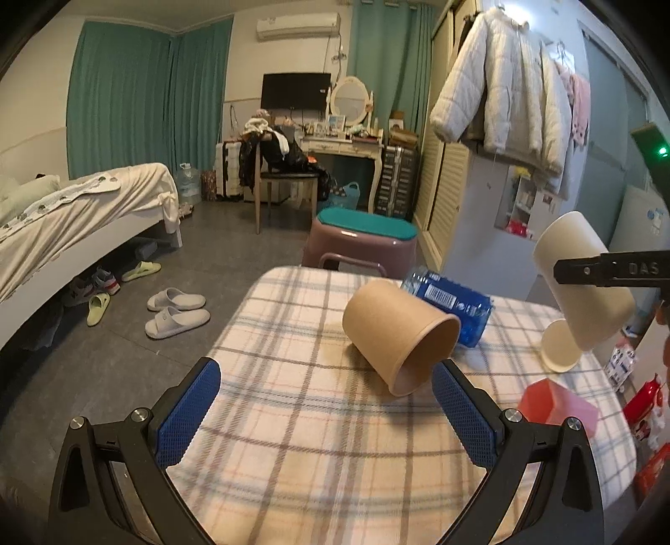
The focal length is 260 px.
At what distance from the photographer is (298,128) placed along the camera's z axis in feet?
7.487

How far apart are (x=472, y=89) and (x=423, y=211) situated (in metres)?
1.392

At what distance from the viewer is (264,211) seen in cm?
228.0

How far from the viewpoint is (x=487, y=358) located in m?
0.264

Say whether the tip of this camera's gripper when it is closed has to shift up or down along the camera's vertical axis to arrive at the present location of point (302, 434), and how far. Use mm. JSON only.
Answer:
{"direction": "down", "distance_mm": 84}

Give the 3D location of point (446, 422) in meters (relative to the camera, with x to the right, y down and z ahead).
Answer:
(0.111, 0.124, 0.195)

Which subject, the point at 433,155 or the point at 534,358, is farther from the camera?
the point at 433,155

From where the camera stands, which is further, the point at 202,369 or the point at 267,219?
the point at 267,219

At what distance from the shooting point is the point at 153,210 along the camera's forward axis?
3.965 ft

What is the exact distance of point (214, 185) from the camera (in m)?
2.479

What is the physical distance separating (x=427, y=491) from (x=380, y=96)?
9.053ft

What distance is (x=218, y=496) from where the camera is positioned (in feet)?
0.415

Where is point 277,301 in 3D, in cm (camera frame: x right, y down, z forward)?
(-6.1, 1.8, 32.8)

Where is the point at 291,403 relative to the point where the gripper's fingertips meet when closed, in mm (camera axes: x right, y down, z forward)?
(-29, 67, 76)

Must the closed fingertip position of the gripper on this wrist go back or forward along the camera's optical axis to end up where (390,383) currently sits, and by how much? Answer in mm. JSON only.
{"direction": "forward", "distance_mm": 60}

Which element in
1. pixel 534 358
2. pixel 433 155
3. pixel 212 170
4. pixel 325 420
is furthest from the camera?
pixel 212 170

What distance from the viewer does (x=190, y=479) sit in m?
0.132

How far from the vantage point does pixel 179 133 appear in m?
2.557

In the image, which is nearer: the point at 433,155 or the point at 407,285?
the point at 407,285

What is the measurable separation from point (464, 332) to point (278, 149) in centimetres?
164.7

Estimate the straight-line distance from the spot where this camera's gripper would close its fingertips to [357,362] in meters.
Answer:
0.136

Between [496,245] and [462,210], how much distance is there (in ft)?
0.909

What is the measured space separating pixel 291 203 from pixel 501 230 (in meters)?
2.004

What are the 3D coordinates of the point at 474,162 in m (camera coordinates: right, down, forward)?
(0.652, -0.547, 0.896)

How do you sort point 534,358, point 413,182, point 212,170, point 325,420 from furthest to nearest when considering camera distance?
1. point 212,170
2. point 413,182
3. point 534,358
4. point 325,420

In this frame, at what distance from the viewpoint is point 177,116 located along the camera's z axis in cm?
242.2

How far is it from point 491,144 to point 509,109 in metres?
0.188
